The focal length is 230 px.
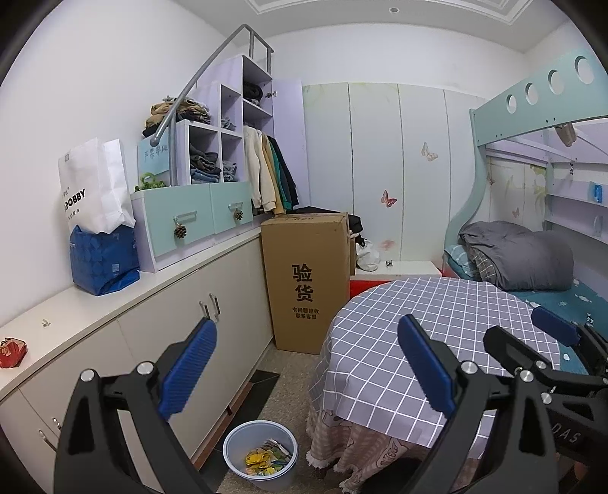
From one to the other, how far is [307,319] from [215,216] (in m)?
0.76

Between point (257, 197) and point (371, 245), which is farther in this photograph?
point (371, 245)

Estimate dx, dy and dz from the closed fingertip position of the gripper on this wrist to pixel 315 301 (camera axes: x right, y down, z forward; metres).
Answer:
(0.052, 0.227, 1.142)

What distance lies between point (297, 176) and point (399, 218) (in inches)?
33.39

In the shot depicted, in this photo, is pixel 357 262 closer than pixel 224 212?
No

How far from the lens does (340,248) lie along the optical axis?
1153mm

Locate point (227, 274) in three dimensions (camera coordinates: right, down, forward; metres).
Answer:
(-0.340, 0.085, 0.970)

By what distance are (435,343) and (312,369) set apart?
1319mm

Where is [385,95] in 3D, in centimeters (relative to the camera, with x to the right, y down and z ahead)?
(61.9, -123.3, 143.5)

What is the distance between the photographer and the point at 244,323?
1103mm

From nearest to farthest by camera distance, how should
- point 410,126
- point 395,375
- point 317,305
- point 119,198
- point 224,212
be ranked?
point 395,375
point 119,198
point 224,212
point 317,305
point 410,126

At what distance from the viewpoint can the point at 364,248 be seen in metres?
1.63

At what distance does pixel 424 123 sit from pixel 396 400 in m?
1.85

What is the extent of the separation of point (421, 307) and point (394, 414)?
0.33 metres

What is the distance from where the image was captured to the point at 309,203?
5.959 feet

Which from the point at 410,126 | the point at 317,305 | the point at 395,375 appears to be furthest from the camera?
the point at 410,126

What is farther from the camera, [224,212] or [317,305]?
[317,305]

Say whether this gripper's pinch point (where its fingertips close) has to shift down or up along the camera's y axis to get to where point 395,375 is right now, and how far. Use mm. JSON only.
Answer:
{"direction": "down", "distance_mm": 164}

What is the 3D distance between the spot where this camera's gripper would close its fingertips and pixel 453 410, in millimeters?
94

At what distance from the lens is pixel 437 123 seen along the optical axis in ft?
4.58

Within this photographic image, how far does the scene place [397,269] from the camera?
1599mm

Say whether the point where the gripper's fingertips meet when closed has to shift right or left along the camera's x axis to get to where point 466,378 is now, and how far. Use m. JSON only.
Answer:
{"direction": "right", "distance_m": 0.056}

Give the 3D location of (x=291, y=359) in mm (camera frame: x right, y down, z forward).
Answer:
(-87, 648, 1339)

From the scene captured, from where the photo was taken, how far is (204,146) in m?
1.03

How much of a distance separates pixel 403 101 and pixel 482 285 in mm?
1542

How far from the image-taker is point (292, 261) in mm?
1230

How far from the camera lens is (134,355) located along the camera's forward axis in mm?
480
